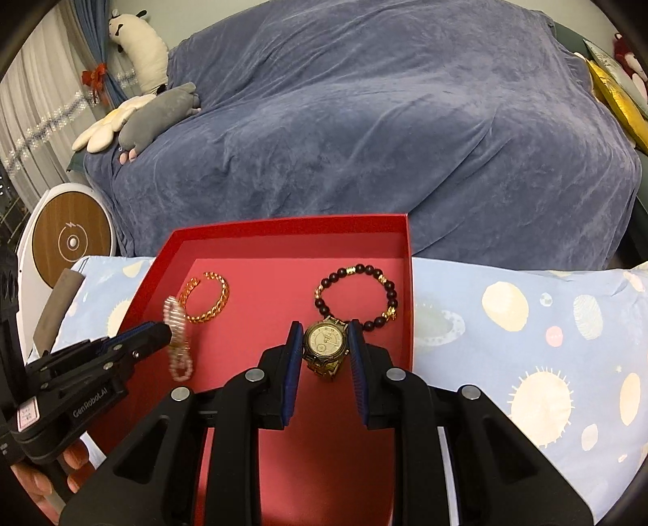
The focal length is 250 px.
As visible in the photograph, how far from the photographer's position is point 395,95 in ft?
1.637

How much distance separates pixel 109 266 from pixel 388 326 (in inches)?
17.32

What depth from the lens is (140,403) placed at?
0.161 metres

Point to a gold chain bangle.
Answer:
(222, 299)

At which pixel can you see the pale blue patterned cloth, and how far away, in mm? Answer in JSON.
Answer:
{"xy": [526, 323], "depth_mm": 149}

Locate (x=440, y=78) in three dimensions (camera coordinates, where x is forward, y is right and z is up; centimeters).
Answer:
(55.3, 35.8, 57.0)

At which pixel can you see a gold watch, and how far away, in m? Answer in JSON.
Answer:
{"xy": [325, 339], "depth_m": 0.116}

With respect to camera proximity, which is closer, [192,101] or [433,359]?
[433,359]

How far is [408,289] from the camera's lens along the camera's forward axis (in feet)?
0.491

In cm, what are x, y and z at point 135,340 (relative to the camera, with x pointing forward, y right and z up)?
(12.3, -12.3, -5.1)

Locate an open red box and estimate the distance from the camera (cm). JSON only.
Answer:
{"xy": [283, 225], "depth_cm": 20.6}

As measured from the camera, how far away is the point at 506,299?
16.7cm

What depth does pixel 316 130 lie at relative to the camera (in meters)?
0.532

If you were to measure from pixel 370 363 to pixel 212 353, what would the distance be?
6.32 inches

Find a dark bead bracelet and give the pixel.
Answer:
(391,291)

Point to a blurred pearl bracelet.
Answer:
(177, 344)

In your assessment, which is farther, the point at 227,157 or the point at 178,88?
the point at 178,88

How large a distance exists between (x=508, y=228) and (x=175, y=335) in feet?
2.309

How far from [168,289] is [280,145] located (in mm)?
468

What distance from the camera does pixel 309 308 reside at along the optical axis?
0.201 m

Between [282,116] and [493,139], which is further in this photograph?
[282,116]

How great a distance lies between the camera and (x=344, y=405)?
0.482 ft

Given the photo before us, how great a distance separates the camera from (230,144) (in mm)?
599
